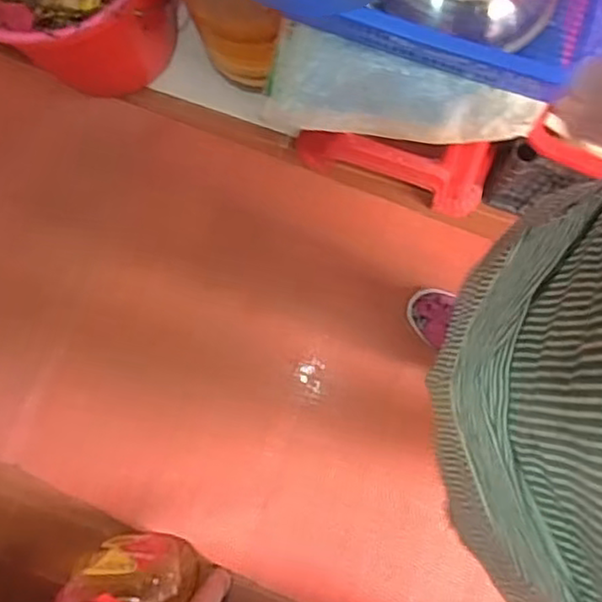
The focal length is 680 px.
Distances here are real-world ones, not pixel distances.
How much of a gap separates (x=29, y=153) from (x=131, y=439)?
648 mm

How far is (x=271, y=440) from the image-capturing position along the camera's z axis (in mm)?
1367

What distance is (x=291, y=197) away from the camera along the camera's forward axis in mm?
1391

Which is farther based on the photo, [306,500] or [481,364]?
[306,500]

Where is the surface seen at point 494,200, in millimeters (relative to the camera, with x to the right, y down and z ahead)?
(404, -211, 1367)

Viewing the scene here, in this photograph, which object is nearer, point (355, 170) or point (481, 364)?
point (481, 364)

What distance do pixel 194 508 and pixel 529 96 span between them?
0.954m

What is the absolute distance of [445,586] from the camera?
131.7cm

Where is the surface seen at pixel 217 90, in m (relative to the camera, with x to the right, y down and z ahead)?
(-0.183, -0.466, 1.452)

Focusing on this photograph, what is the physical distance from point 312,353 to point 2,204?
0.739 meters

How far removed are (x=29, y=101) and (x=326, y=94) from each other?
86.7cm

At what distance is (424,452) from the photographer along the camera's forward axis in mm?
1351

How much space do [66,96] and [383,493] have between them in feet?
3.485

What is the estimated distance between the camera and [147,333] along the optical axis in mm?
1409

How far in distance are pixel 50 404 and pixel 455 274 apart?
2.767 ft

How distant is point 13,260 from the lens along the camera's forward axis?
4.825 feet

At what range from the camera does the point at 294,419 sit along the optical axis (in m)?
1.373

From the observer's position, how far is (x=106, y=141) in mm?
1472

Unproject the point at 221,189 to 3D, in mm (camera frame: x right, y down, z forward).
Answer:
(-166, -238, 1412)

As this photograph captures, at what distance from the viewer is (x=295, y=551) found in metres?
1.331

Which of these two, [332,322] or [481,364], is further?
[332,322]
